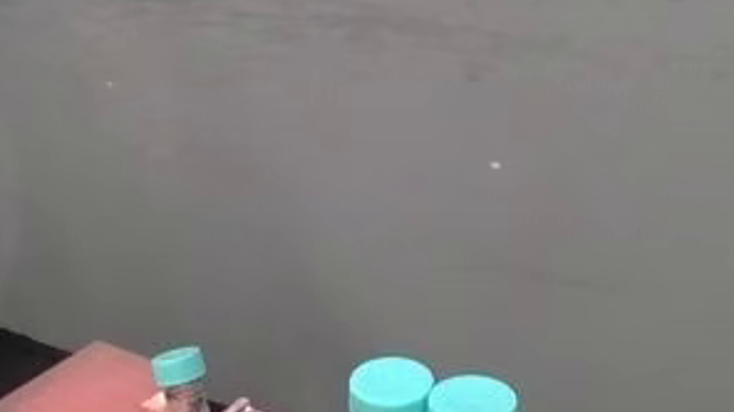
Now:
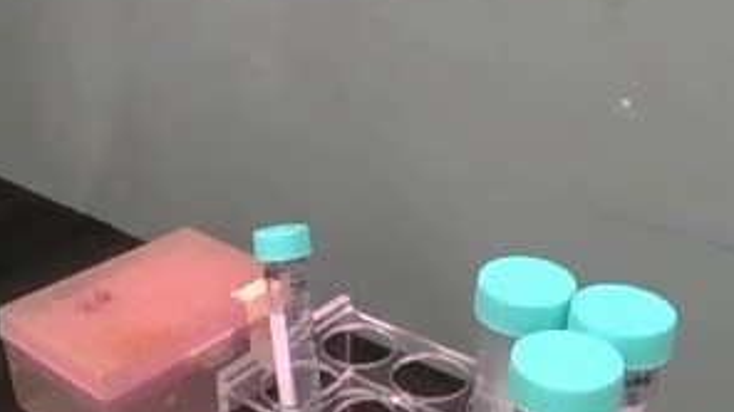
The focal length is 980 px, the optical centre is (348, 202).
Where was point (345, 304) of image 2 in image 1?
[245, 405]
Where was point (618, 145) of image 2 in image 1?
[494, 204]
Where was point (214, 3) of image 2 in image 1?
[107, 101]
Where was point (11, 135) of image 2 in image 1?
out of view
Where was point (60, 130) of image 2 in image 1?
out of view
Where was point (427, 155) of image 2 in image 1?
[323, 227]
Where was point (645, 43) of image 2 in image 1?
[505, 112]
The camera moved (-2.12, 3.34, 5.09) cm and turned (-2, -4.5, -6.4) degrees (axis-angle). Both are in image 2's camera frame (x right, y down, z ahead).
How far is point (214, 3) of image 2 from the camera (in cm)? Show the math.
In image 1: (107, 101)
Lens distortion: small
Without the rotation = (107, 101) rotated by (2, 4.5, 6.4) degrees = (201, 46)
Parallax in y = 46 - 3 = 43 px
Pixels from centre = 46 - 202 = -156 px
Depth = (focal length × move down - pixels from centre × move ahead) / parallax = (980 × 3.34 - (-156) × 5.09) / 43 = (3273.2 - (-794.04)) / 43 = 4067.24 / 43 = 94.6 cm
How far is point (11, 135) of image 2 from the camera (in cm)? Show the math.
In image 1: out of view, so can't triangulate
Depth ≈ 125.7 cm
